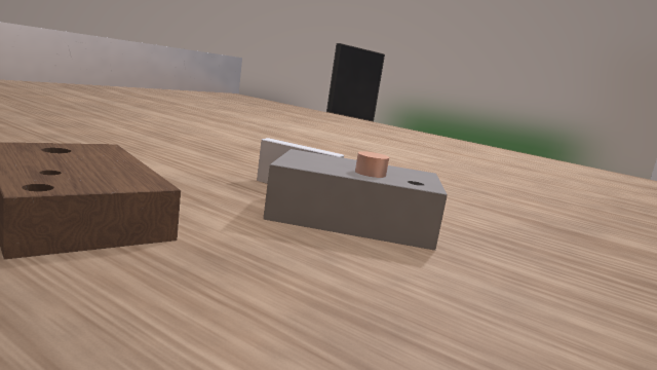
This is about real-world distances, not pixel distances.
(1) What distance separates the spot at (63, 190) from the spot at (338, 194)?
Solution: Approximately 7 in
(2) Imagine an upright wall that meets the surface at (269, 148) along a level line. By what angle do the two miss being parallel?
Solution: Approximately 0 deg
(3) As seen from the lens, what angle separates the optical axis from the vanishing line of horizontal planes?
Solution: Approximately 13 deg
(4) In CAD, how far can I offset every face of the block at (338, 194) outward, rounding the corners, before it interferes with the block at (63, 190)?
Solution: Approximately 3 in
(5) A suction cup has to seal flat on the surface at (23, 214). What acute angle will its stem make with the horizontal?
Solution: Approximately 0 deg
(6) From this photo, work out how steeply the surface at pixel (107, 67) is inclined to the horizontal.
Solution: Approximately 90 deg
